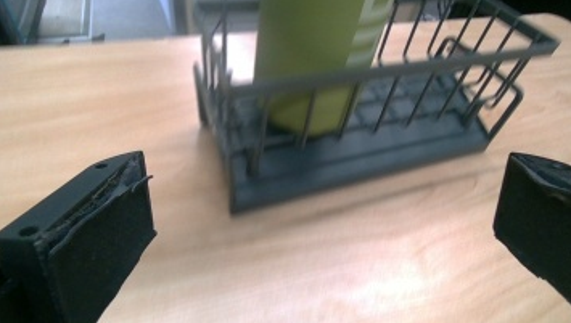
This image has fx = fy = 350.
the bottle at pixel <316, 36> range from camera - 19.2 centimetres
the surface at <24, 36> vs the surface at <21, 84> nearer - the surface at <21, 84>
the basket at pixel <346, 175> distance from lens - 24.6 centimetres
the surface at <261, 84> depth (from camera) - 16.5 centimetres
